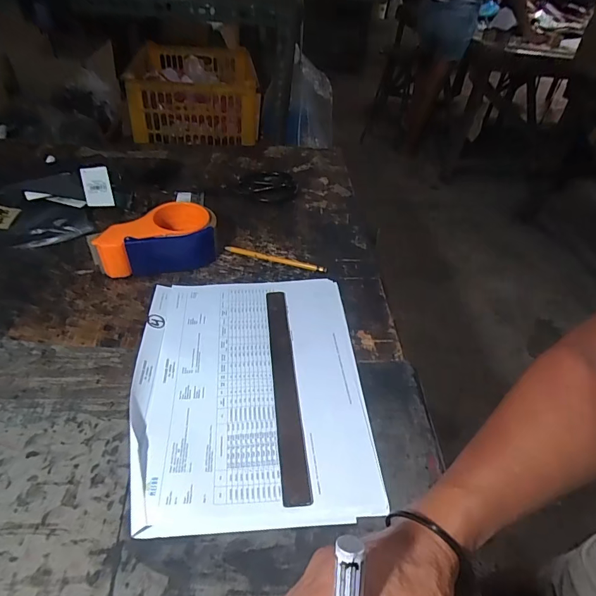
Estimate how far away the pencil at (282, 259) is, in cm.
58.2
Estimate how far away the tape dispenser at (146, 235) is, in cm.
55.8
